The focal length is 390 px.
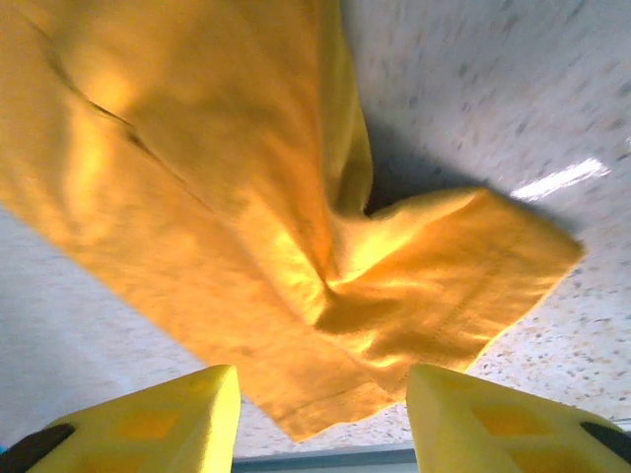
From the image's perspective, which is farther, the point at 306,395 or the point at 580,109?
the point at 306,395

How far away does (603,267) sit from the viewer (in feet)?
0.48

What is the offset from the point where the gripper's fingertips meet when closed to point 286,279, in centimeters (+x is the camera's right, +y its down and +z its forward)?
(-1.5, -1.7, 8.2)

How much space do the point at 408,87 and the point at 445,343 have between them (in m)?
0.11

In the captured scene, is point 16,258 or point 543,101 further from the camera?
point 16,258

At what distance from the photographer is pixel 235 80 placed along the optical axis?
144 mm

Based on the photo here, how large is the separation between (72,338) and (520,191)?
1.066 feet

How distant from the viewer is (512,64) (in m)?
0.12

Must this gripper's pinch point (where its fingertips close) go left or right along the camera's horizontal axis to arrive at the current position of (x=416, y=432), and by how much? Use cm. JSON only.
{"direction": "right", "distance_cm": 2.1}

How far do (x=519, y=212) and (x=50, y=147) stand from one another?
0.721 feet

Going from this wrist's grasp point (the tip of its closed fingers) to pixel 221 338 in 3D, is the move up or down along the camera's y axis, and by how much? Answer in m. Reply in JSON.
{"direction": "down", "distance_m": 0.025}

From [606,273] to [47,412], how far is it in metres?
0.51

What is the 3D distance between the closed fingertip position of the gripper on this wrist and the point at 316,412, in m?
0.17

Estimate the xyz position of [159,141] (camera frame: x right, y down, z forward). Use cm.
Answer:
(-6.9, -4.3, 16.7)

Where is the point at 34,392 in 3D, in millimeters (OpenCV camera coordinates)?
(-288, 155, 388)

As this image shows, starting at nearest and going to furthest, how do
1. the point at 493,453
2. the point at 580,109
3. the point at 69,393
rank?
the point at 493,453
the point at 580,109
the point at 69,393

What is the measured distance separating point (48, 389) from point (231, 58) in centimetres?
39.1

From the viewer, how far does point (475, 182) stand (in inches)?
5.60

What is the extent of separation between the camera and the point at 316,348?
0.21 meters

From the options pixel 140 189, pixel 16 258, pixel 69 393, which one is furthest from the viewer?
pixel 69 393

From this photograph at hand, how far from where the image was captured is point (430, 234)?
155 millimetres

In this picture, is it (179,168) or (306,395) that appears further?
(306,395)

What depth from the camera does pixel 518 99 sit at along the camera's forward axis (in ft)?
0.41

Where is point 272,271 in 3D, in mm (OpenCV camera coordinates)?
(-20, 14, 175)

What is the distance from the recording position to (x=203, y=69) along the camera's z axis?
146mm

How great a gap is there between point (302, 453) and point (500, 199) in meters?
0.25

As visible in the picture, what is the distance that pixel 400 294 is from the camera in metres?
0.17
